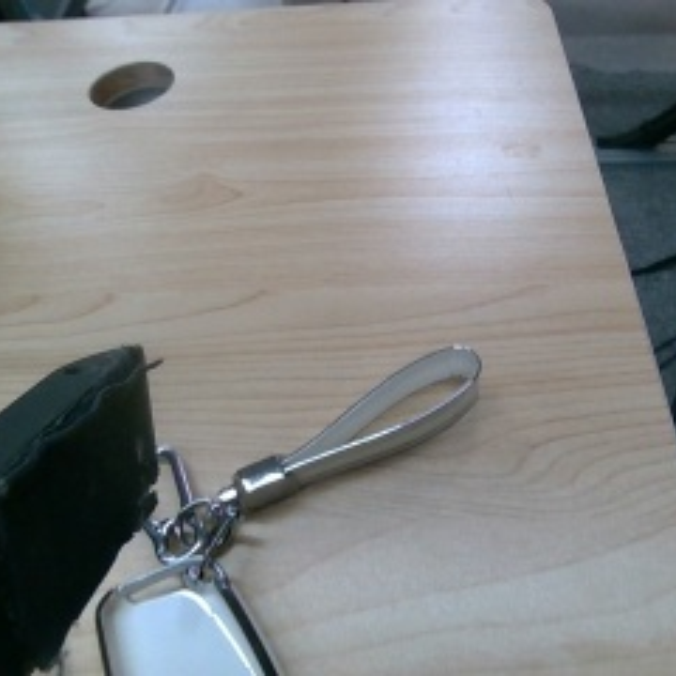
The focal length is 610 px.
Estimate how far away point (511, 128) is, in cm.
30.6
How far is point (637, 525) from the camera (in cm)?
18.7
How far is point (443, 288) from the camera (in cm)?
24.8
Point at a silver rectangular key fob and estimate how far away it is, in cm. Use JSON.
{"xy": [176, 623], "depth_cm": 16.8}
